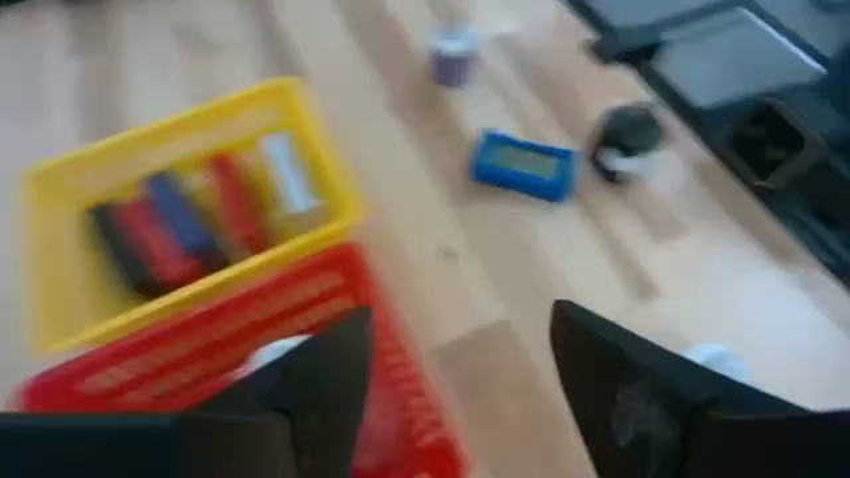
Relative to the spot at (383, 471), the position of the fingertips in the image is higher.
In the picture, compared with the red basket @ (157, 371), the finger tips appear higher.
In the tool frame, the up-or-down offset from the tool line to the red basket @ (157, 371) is 7.0 centimeters down.
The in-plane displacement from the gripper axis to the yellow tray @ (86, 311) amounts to 18.0 centimeters left and 4.9 centimeters down.
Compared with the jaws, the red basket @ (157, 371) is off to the left.
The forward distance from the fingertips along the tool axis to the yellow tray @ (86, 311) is 9.0 centimeters.
